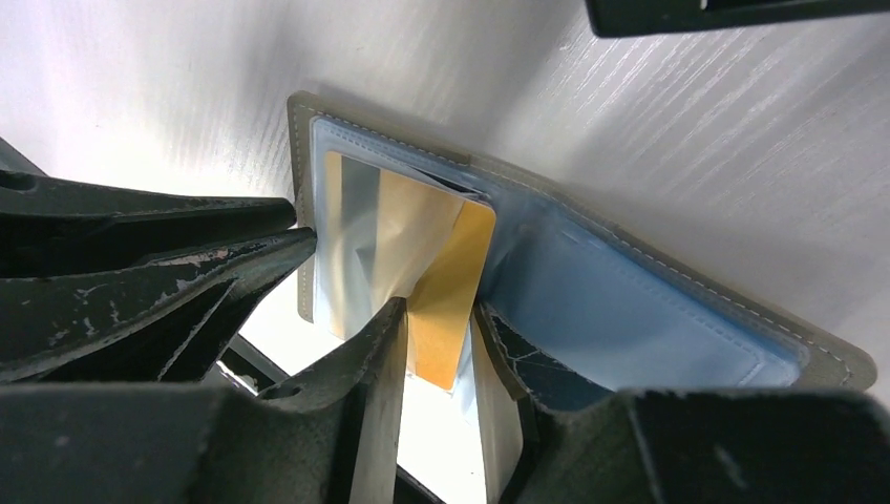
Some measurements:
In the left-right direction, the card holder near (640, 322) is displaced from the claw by 2 inches right.
